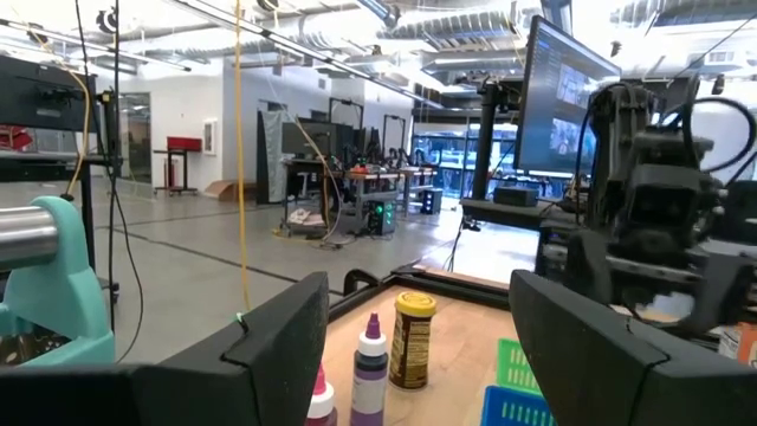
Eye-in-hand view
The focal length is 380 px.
Is the green basket at column 516, row 378 located at a straight-line distance of at most 0.29 m from the gripper's fingertips? (Y/N)
=> N.
Does the white cap at column 371, row 347 show up to the right of the hand in the frame? (Y/N)
=> N.
In this image, which way should the gripper move vertically to get farther from the white cap at column 371, row 347? Answer up or down.
=> up
